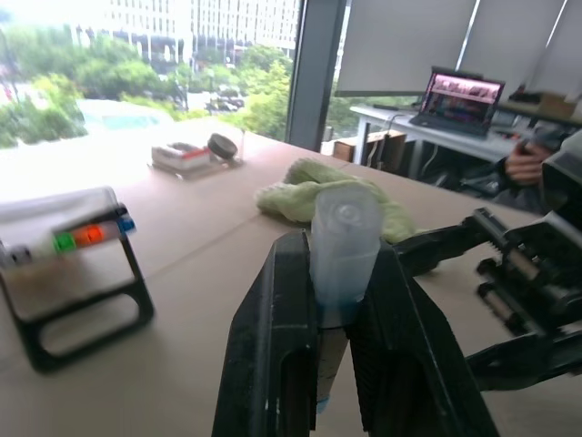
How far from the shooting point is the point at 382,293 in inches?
2.65

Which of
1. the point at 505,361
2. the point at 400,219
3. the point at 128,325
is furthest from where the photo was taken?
the point at 400,219

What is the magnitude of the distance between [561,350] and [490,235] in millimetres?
62

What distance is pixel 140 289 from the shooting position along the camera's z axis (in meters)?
0.253

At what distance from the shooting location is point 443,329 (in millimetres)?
62

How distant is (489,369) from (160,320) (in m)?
0.204

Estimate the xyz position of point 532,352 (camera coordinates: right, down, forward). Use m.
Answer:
(0.103, 0.057, 0.152)

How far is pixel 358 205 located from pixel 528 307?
14.3 centimetres

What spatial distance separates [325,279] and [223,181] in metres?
0.491

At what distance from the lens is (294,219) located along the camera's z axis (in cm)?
44.5

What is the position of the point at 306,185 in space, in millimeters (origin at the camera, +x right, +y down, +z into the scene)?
(20, -44, 454)

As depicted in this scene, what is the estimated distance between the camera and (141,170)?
538mm

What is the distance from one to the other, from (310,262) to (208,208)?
39.8 centimetres

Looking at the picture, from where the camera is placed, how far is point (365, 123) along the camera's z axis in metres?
1.371

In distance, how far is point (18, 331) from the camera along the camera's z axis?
0.703 ft

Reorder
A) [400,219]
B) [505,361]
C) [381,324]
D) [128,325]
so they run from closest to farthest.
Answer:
[381,324] < [505,361] < [128,325] < [400,219]

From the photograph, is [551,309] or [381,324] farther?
[551,309]

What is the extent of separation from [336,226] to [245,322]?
0.92 inches

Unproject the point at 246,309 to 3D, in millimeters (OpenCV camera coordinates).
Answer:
(-8, 16, 66)

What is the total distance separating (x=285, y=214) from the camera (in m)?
0.449

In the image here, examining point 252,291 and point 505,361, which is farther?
point 505,361

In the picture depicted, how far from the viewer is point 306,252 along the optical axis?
0.076 m

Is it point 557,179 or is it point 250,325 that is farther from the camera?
point 557,179
